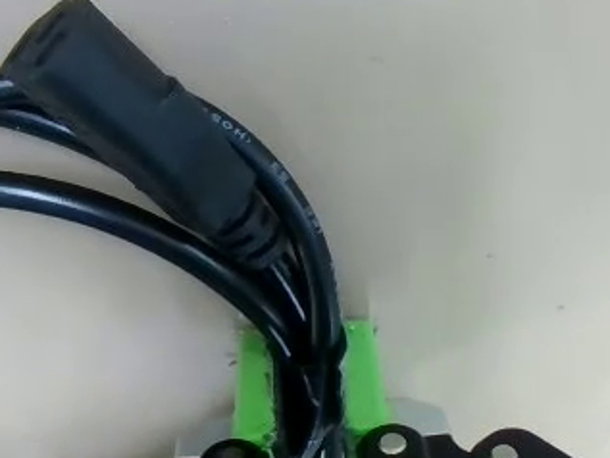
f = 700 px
would the chunky black plug be more than 3 centimeters across
Reply YES or NO.
NO

What's the camera depth reading for the chunky black plug in cm? Answer in a sentence.
The camera is 10 centimeters from the chunky black plug.

